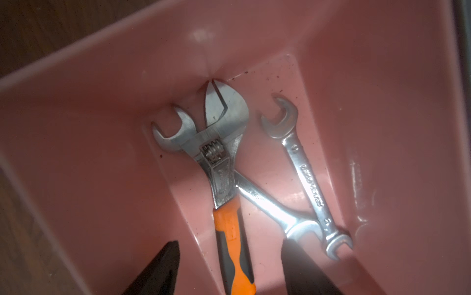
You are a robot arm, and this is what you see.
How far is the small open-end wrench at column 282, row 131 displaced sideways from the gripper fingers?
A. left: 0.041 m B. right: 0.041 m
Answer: B
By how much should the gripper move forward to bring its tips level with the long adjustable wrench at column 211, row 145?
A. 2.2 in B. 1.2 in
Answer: A
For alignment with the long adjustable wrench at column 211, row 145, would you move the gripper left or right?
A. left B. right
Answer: A
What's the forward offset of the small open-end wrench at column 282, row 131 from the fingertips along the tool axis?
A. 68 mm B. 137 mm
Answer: A
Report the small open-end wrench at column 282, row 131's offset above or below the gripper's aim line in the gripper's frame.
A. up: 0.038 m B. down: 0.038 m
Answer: A
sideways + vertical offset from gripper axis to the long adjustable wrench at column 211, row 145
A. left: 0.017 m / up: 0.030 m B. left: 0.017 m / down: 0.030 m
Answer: A
